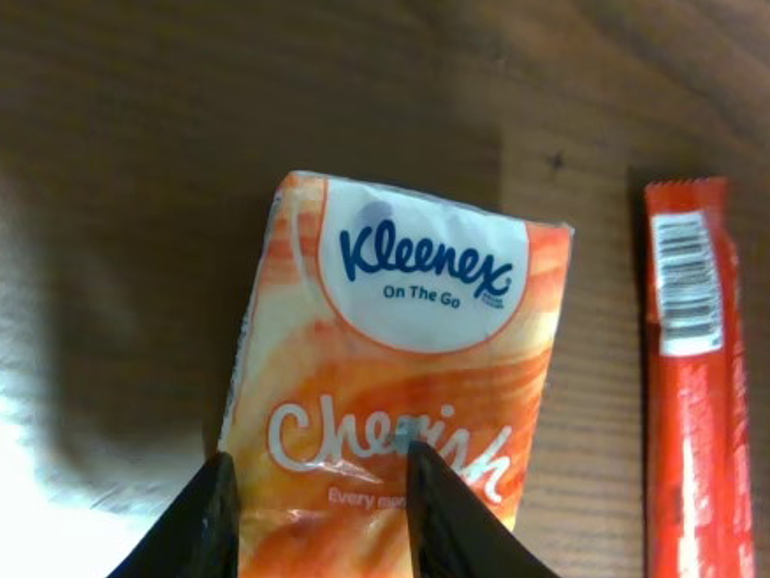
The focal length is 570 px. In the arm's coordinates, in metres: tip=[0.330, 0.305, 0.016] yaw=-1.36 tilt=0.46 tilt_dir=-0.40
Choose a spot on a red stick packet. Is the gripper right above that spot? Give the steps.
Red stick packet: at (698, 494)
Where the gripper would land: (308, 497)
Offset right in the picture ≈ 0.101 m
Offset up in the picture ≈ -0.015 m
Picture right, in the arm's axes = (cos(yaw), sin(yaw)) = (cos(-1.36), sin(-1.36)) = (0.209, -0.978)
Picture up, in the arm's axes = (-sin(yaw), cos(yaw)) = (0.978, 0.209)
Move = offset right × picture right + offset up × picture up = 0.101 × (0.209, -0.978) + (-0.015) × (0.978, 0.209) = (0.006, -0.102) m
Goal = tip + move = (0.330, 0.305) + (0.006, -0.102) = (0.336, 0.203) m
Distance to move = √(0.006² + (-0.102)²) = 0.102 m
Lined up (within 0.02 m)? 0.102 ≥ 0.02, so no
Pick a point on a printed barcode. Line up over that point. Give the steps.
Printed barcode: at (688, 281)
Where the gripper would land: (308, 497)
Offset right in the picture ≈ 0.093 m
Offset up in the picture ≈ 0.035 m
Picture right, in the arm's axes = (cos(yaw), sin(yaw)) = (cos(-1.36), sin(-1.36)) = (0.209, -0.978)
Picture up, in the arm's axes = (-sin(yaw), cos(yaw)) = (0.978, 0.209)
Move = offset right × picture right + offset up × picture up = 0.093 × (0.209, -0.978) + 0.035 × (0.978, 0.209) = (0.054, -0.084) m
Goal = tip + move = (0.330, 0.305) + (0.054, -0.084) = (0.384, 0.221) m
Distance to move = √(0.054² + (-0.084)²) = 0.100 m
Lined up before moving (within 0.02 m)? 0.100 ≥ 0.02, so no
